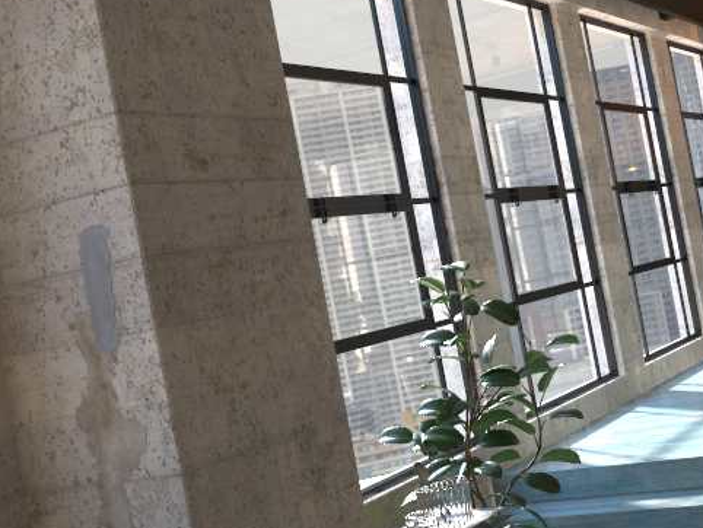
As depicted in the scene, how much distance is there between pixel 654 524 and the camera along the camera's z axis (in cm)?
575

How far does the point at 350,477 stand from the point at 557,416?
116 cm

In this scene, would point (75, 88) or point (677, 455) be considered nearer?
point (75, 88)

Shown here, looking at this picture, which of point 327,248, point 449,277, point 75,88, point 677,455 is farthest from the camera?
point 449,277

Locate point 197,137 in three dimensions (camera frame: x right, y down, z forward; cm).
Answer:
(-45, -37, 383)

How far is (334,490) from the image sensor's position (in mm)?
4151

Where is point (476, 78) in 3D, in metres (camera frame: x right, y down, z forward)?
(0.72, -1.07, 7.42)

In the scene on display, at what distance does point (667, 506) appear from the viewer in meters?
5.74

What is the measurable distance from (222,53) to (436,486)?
1.89 metres

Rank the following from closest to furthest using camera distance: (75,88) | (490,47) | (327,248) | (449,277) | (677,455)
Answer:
(75,88) → (327,248) → (677,455) → (449,277) → (490,47)

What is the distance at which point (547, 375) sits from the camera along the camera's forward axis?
16.8 ft

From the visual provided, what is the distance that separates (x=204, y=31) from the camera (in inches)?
156

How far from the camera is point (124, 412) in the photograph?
359 cm

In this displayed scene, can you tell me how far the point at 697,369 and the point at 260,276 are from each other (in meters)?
6.37

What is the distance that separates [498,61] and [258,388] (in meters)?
4.34

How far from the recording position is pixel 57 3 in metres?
3.60

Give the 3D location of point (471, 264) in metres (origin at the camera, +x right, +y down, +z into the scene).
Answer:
(0.63, 0.00, 6.76)

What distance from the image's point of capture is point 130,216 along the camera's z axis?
11.6 feet

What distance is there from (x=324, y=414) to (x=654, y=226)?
6341 millimetres

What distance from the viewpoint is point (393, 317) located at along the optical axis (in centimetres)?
606

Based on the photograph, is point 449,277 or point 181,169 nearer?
point 181,169

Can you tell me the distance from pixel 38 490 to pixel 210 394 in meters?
0.59
